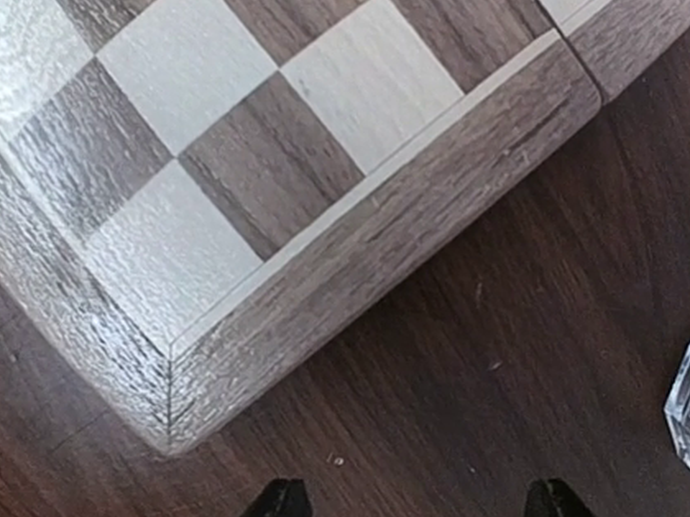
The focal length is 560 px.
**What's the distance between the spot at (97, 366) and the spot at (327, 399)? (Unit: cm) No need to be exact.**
7 centimeters

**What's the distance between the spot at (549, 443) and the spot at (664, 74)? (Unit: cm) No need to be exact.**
13 centimeters

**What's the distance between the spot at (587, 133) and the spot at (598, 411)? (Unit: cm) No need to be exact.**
9 centimeters

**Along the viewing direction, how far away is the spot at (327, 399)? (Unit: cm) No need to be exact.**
16 centimeters

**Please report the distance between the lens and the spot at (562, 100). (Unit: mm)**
121 millimeters

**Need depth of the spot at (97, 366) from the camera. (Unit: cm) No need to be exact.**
12 centimeters

